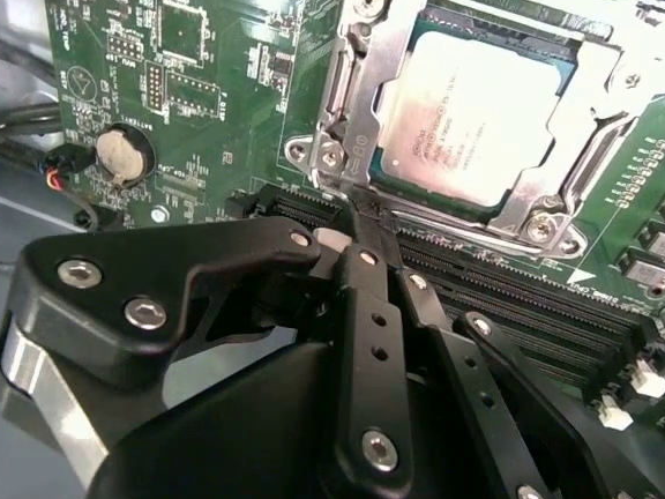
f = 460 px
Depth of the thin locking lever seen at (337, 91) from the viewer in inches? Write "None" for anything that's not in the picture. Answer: 5.3
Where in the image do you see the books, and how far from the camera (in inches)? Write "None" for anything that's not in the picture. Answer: None
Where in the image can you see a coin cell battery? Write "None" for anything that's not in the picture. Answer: (122, 153)
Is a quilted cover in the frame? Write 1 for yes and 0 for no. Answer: 0
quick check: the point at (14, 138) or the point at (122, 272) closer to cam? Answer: point at (122, 272)
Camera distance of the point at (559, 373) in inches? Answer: 6.8
